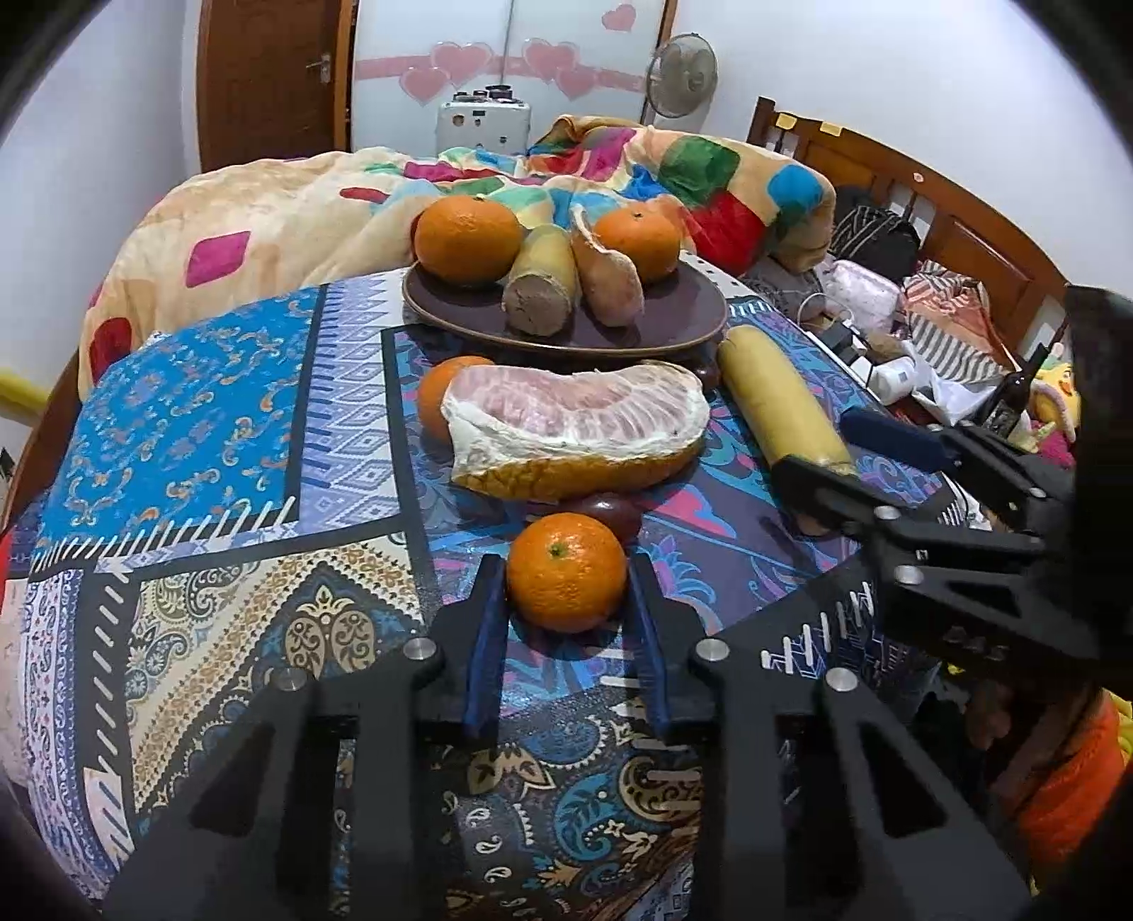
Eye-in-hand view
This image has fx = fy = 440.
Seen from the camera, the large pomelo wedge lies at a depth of 13.6cm.
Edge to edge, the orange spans 3.2cm.
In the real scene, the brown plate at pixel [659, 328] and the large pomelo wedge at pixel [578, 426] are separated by 12.9cm, point to point.
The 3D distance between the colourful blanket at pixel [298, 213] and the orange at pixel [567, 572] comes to 57.7cm.
